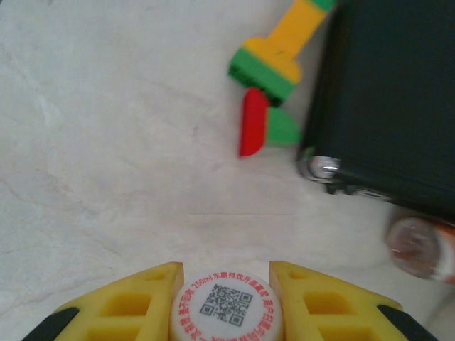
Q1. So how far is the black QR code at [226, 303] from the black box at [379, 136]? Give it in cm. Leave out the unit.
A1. 21

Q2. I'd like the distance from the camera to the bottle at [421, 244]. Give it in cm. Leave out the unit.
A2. 24

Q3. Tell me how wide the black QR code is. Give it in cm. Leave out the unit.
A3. 1

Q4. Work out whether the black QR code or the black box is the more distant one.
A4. black box

